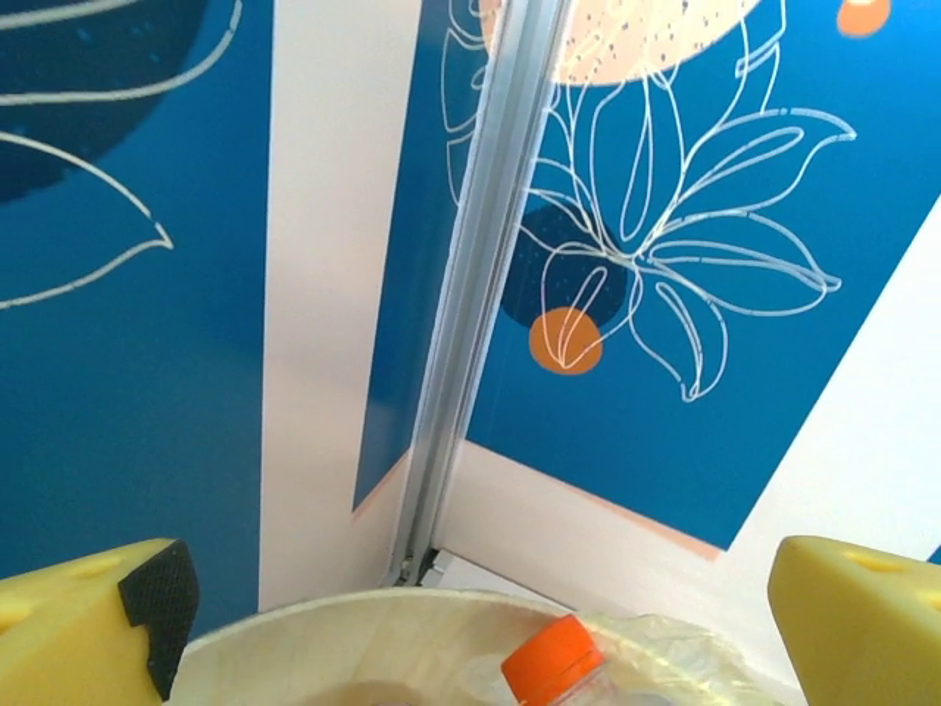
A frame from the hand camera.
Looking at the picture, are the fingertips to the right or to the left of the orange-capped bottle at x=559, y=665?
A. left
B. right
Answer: A.
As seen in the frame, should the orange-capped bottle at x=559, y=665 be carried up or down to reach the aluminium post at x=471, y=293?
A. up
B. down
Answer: A.
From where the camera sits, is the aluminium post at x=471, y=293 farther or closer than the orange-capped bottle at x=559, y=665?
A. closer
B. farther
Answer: B.
